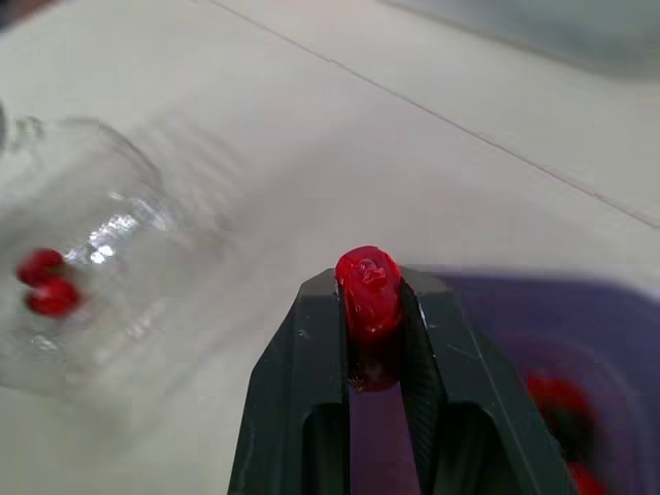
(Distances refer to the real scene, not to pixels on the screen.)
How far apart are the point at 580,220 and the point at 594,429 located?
0.124 m

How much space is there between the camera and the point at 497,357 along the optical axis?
63 mm

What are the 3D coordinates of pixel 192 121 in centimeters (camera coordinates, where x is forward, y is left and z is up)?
(36.9, 12.8, 11.6)

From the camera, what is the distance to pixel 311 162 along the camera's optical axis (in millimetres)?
310

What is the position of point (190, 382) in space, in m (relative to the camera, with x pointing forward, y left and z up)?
(0.237, 0.083, -0.080)

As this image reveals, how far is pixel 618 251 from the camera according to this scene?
8.64 inches

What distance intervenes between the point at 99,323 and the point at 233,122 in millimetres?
196

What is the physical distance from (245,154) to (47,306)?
0.178m

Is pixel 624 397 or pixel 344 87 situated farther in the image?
pixel 344 87

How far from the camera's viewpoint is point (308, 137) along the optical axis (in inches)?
12.84

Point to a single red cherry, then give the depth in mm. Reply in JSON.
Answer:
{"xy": [366, 282], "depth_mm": 81}

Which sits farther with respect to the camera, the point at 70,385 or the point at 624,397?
the point at 70,385

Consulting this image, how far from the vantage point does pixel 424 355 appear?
0.066 meters

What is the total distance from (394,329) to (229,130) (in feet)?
1.029

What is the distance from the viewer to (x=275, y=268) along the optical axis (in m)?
0.266

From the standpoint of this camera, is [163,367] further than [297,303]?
Yes

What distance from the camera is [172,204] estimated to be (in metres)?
0.318

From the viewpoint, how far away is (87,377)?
0.252 metres
